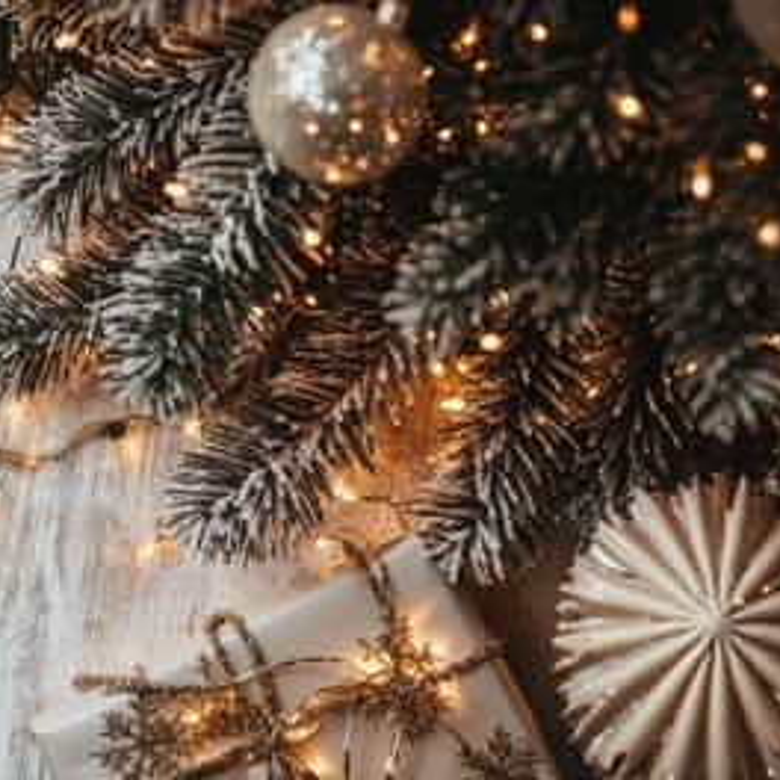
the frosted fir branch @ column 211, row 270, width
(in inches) 1.9 inches
